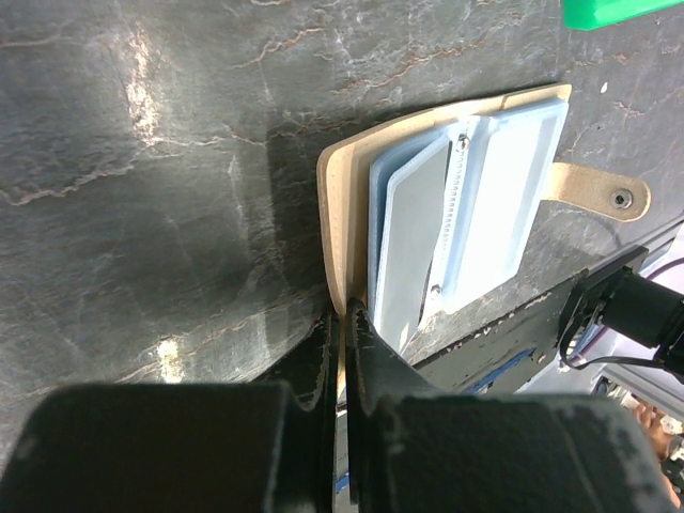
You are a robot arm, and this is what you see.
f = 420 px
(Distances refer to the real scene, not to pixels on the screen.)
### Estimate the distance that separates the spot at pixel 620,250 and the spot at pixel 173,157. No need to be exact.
~48 centimeters

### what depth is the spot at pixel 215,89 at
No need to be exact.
~10 centimeters

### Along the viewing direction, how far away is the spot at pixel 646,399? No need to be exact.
~65 centimeters

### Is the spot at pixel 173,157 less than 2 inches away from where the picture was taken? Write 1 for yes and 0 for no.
0

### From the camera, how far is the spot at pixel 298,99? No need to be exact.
~11 centimeters

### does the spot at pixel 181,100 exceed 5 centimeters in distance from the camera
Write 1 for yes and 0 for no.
1

